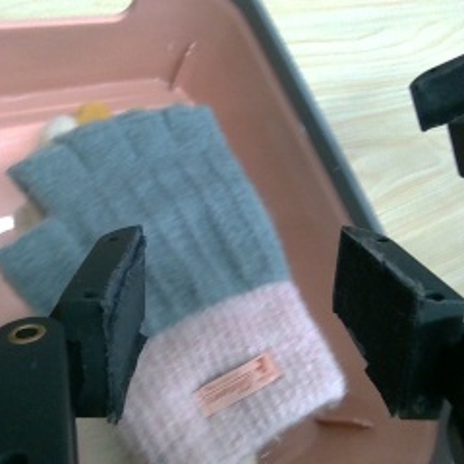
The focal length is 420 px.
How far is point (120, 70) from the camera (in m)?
0.27
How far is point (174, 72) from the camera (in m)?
0.28
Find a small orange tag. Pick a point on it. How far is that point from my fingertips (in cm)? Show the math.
Where the fingertips would meet: at (240, 260), depth: about 11.4 cm
Small orange tag: at (254, 374), depth: about 15.0 cm
Forward = object depth - fingertip depth = 15.0 - 11.4 = 3.6 cm
Right of the fingertips: about 0.8 cm
Down from the fingertips: about 4.3 cm
Distance = sqrt(forward^2 + right^2 + down^2) = sqrt(3.6^2 + 0.8^2 + 4.3^2) = 5.7 cm
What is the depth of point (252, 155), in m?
0.25
